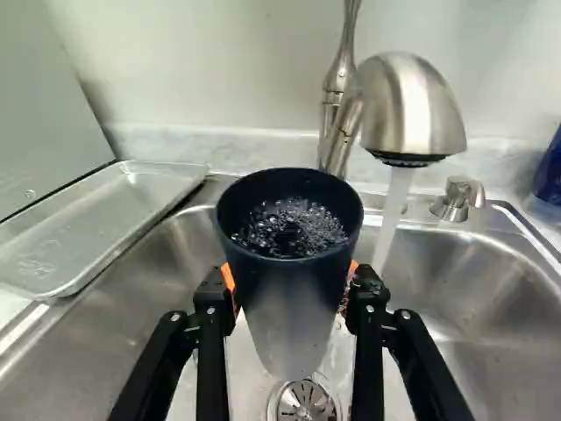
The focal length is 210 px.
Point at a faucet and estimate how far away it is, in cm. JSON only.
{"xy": [396, 98], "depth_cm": 10.9}
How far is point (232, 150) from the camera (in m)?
0.441
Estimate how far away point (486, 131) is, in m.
0.354
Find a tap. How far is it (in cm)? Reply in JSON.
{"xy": [465, 192], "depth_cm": 29.6}
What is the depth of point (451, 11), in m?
0.278
